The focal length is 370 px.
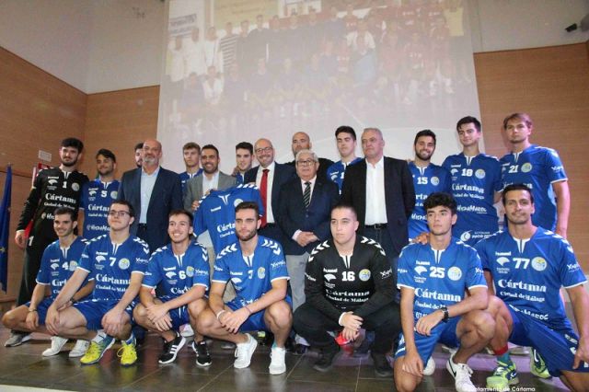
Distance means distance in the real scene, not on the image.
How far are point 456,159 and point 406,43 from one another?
9.28 feet

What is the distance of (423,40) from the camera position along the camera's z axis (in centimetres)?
568

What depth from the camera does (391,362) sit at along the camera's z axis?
117 inches

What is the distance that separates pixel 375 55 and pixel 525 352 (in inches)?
177

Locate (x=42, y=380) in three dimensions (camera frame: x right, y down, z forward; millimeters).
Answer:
(-1833, 1344, 2691)

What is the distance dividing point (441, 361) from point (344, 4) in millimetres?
5410

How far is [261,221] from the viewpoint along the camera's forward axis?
3834 mm

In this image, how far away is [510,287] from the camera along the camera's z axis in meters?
2.67

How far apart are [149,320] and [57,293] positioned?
127 centimetres

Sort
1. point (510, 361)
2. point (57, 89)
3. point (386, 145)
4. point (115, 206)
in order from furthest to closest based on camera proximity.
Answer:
point (57, 89)
point (386, 145)
point (115, 206)
point (510, 361)

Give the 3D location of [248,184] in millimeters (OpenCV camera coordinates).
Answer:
(-476, -120, 3863)

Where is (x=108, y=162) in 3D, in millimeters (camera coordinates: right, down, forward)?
(-2226, -401, 4414)

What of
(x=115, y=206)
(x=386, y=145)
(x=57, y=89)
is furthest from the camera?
(x=57, y=89)

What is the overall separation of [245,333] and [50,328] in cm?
164

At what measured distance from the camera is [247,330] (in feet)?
10.5

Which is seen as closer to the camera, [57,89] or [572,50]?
[572,50]

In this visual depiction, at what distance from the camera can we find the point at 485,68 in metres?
6.05

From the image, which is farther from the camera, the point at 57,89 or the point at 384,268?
the point at 57,89

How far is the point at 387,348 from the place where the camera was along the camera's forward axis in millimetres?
2781

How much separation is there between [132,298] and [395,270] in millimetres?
2320

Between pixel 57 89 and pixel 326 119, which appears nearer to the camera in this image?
pixel 326 119

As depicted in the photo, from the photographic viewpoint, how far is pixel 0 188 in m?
5.84

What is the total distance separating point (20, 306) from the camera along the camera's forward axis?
3508 mm
